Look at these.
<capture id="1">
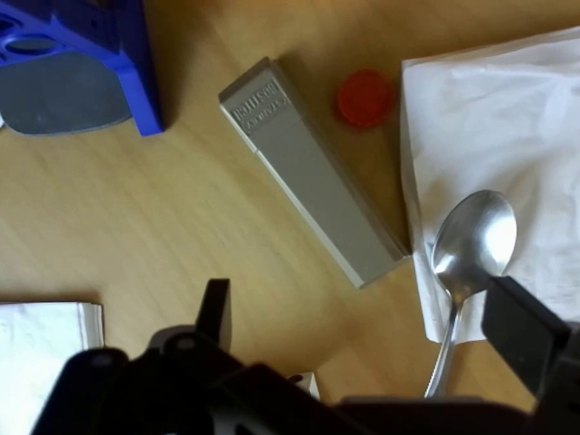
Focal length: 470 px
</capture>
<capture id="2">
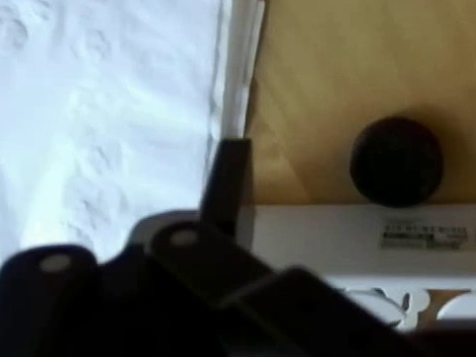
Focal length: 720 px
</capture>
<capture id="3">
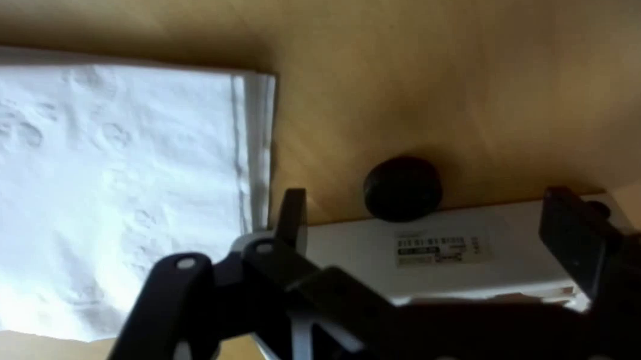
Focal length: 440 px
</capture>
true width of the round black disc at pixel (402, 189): 3.0 cm
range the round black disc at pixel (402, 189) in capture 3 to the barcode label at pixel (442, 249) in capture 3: 3.1 cm
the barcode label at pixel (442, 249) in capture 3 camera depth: 17.5 cm
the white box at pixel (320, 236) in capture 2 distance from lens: 24.1 cm
